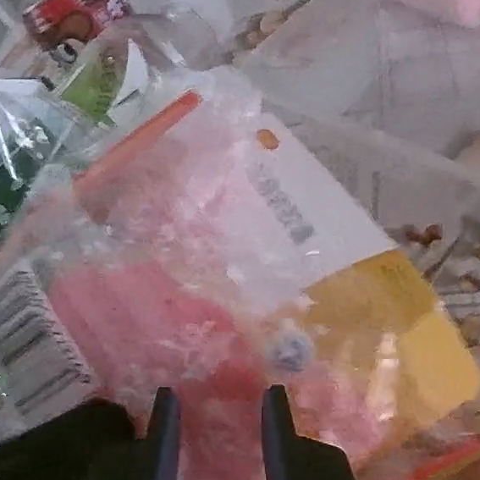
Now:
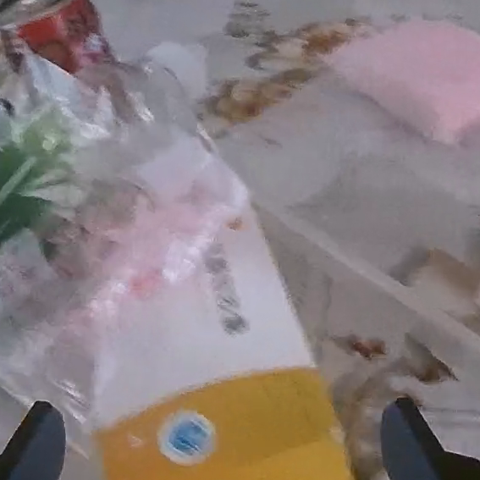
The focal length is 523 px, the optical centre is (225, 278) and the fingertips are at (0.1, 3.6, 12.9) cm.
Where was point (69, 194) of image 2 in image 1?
[113, 145]
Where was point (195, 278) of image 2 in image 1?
[249, 199]
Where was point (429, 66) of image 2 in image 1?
out of view
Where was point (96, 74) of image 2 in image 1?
[120, 31]
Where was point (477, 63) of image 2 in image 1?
out of view
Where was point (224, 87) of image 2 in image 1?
[252, 22]
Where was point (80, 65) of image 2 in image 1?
[103, 27]
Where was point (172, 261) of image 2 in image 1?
[222, 188]
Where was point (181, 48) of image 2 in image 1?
out of view
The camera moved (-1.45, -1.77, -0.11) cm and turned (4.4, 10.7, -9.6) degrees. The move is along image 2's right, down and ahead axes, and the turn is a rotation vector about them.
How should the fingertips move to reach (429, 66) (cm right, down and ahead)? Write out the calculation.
Same point in image 1: out of view, so can't triangulate
Depth by eye ≈ 24.9 cm
Right of the camera ≈ 11.0 cm
Down from the camera ≈ -11.4 cm
Offset = (right, down, depth) − fingertips = (11.0, -11.4, 24.9) − (0.1, 3.6, 12.9) = (10.9, -15.0, 12.0) cm
If I closed now, would that point be between the fingertips? no
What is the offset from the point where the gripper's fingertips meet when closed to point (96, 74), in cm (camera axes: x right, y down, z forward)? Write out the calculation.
Same point in image 1: (120, 31)
Lens distortion: too large to triangulate
Depth by eye ≈ 22.9 cm
Right of the camera ≈ -6.1 cm
Down from the camera ≈ -9.7 cm
Offset = (right, down, depth) − fingertips = (-6.1, -9.7, 22.9) − (0.1, 3.6, 12.9) = (-6.2, -13.3, 10.0) cm
If I closed now, would that point be between the fingertips? no
